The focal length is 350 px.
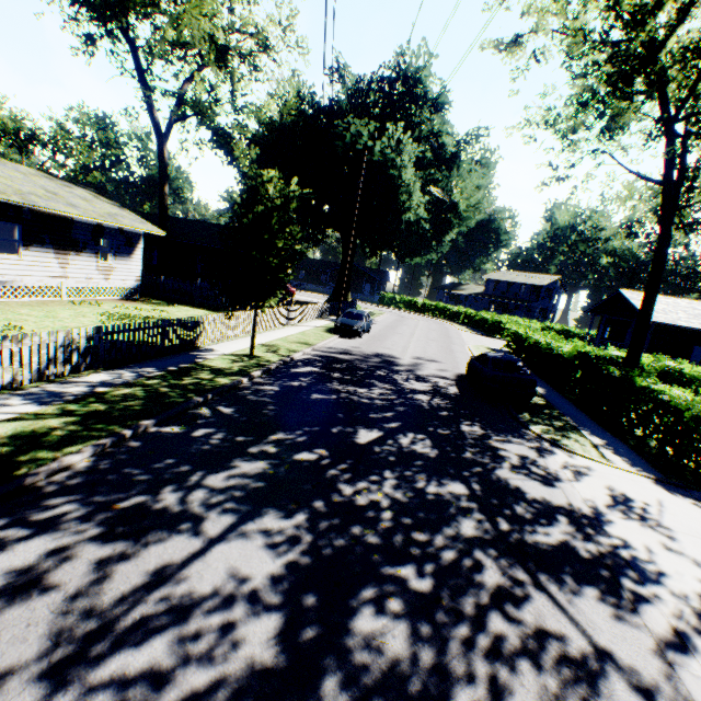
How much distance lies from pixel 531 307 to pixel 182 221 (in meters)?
54.4

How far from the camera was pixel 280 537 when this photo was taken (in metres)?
5.05

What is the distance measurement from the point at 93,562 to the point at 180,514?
114cm

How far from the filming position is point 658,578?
5469 millimetres

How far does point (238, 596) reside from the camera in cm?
405

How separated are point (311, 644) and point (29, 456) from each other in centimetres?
540

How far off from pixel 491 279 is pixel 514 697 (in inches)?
2700

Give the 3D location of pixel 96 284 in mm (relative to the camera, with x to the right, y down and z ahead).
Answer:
(-14910, -3896, 20609)

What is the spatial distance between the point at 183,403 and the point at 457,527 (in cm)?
672

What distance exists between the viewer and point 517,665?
3.81 metres

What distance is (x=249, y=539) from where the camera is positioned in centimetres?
491

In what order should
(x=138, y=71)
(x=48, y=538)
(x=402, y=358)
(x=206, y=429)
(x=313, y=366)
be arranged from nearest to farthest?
1. (x=48, y=538)
2. (x=206, y=429)
3. (x=313, y=366)
4. (x=402, y=358)
5. (x=138, y=71)

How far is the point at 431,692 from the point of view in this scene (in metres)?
3.40

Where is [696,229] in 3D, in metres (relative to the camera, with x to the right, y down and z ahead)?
(18.27, -6.40, 18.53)

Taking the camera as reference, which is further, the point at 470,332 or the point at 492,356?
the point at 470,332

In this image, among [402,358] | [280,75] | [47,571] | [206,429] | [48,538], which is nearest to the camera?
[47,571]

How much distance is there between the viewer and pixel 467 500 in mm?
6766

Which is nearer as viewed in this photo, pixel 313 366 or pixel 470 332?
pixel 313 366

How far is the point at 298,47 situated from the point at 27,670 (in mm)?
40875

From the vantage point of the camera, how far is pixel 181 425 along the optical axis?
7.78 meters

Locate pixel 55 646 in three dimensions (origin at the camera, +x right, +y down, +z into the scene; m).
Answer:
(-2.75, 2.76, 3.26)

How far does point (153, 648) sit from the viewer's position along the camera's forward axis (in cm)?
338

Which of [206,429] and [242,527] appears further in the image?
[206,429]
